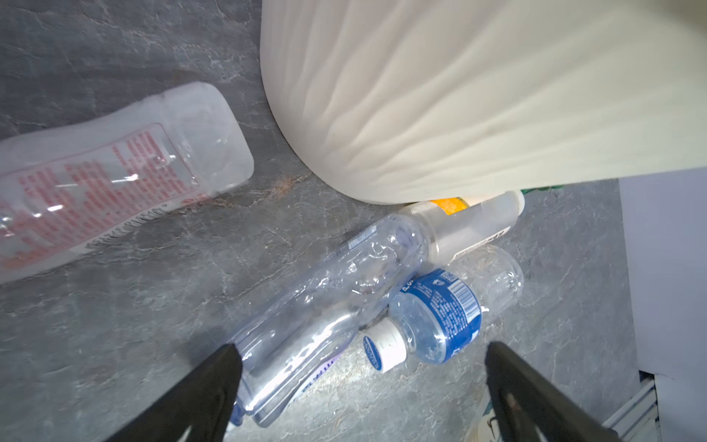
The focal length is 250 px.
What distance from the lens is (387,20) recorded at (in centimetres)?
7.3

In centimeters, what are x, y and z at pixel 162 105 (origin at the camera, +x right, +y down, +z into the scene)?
(-9.3, -5.0, 11.8)

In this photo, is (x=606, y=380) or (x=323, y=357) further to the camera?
(x=606, y=380)

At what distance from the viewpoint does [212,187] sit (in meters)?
0.14

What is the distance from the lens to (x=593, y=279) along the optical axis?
43.2cm

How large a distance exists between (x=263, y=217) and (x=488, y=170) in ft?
0.51

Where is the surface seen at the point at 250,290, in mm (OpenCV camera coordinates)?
(-80, 50, 185)

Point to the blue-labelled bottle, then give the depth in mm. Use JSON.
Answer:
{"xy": [440, 309], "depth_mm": 190}

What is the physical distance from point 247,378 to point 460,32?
169 mm

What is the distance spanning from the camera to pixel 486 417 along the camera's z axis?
264 mm

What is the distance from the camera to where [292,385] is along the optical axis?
144 mm

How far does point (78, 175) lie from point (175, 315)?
9.6 centimetres

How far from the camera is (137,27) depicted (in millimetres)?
166

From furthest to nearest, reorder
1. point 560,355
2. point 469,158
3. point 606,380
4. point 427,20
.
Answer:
point 606,380 → point 560,355 → point 469,158 → point 427,20

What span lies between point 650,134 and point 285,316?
6.50 inches

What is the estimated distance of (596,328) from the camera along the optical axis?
1.389ft

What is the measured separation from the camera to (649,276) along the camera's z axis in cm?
48.8

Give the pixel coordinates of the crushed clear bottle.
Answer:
[325,302]

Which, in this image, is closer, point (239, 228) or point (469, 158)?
point (469, 158)

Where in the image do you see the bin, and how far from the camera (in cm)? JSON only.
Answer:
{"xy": [440, 96], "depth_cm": 8.1}
